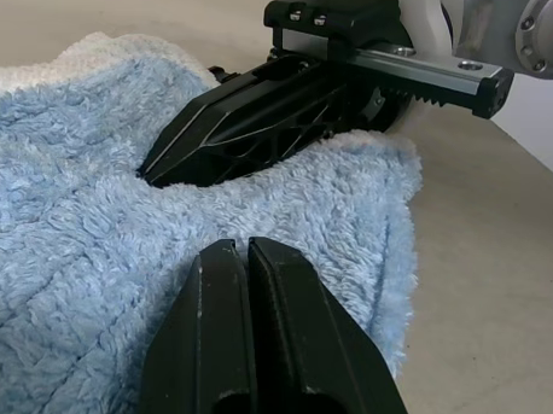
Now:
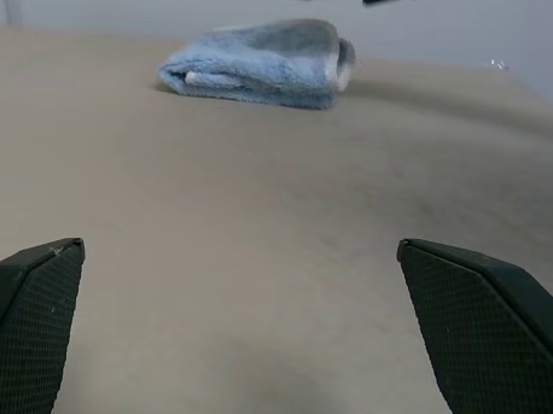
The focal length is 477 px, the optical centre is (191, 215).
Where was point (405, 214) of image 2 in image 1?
hidden
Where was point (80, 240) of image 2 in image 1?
on the gripper
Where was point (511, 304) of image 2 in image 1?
on the gripper
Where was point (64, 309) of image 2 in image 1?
on the gripper
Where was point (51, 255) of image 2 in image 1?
on the gripper
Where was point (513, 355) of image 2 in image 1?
on the gripper
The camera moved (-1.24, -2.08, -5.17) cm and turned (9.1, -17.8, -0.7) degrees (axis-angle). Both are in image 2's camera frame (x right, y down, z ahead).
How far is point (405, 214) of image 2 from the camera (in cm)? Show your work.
Match in image 1: hidden, so can't triangulate
Depth by eye ≈ 24.7 cm
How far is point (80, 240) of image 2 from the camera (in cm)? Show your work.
Match in image 1: it moves with the camera, so can't triangulate
Depth by eye ≈ 10.5 cm
